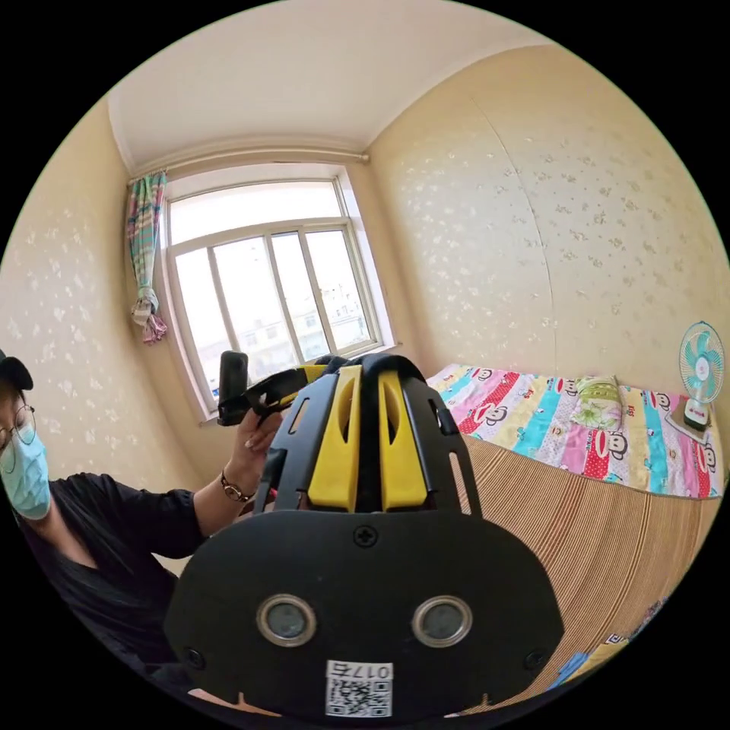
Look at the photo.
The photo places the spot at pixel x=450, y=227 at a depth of 1.36 m.
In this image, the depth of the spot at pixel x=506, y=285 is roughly 1.20 m.
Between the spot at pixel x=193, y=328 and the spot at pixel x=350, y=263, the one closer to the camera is the spot at pixel x=193, y=328.
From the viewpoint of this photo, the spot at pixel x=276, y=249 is 1.67 m away.
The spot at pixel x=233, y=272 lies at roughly 1.51 m from the camera.
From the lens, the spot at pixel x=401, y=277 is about 2.05 m away.
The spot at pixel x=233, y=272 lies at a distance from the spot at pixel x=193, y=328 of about 0.58 m.
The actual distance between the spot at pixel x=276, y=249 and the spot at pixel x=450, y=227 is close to 1.51 m.
